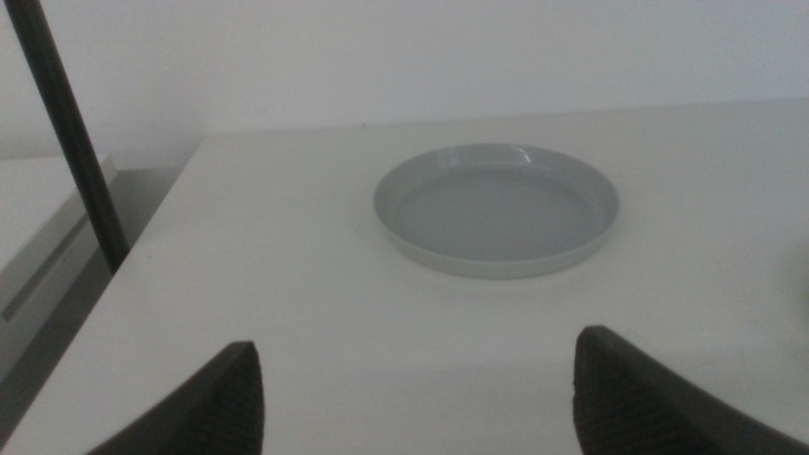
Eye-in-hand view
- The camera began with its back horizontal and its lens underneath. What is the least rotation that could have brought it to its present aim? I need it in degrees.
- Roughly 58°.
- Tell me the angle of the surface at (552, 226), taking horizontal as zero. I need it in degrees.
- Roughly 0°.
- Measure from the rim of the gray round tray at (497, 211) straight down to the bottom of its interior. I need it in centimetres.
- Roughly 1.6 centimeters.
